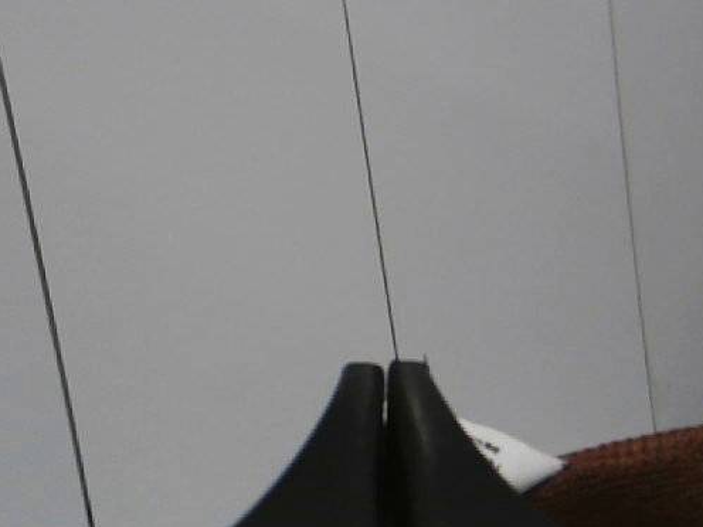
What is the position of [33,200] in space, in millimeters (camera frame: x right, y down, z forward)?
(-223, -45, 505)

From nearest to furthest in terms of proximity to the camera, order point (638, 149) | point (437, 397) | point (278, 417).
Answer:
point (437, 397), point (278, 417), point (638, 149)

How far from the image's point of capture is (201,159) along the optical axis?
1.827 feet

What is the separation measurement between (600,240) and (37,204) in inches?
22.89

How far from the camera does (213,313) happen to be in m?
0.577

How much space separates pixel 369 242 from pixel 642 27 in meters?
0.431

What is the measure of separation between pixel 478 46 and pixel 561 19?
0.394ft

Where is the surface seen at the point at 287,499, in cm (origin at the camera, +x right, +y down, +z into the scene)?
(-0.7, 2.6, 7.9)

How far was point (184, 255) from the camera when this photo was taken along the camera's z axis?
561mm

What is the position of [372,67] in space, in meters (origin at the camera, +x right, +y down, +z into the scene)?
(0.018, -0.176, 0.619)

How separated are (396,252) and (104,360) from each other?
268mm

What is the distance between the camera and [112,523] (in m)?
0.557

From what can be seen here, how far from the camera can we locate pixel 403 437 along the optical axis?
0.094 m

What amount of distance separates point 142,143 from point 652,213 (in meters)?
0.602

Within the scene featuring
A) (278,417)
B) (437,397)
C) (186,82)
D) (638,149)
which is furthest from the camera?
(638,149)

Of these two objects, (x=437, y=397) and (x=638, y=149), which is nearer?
(x=437, y=397)

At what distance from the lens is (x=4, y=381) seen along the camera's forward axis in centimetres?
51.2

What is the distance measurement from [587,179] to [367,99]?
0.295 m

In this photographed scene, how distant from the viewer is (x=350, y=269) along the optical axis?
0.633 m

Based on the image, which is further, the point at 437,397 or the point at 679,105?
the point at 679,105

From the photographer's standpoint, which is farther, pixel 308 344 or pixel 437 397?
pixel 308 344

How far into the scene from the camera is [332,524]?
0.073 meters

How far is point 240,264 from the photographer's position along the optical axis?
583mm
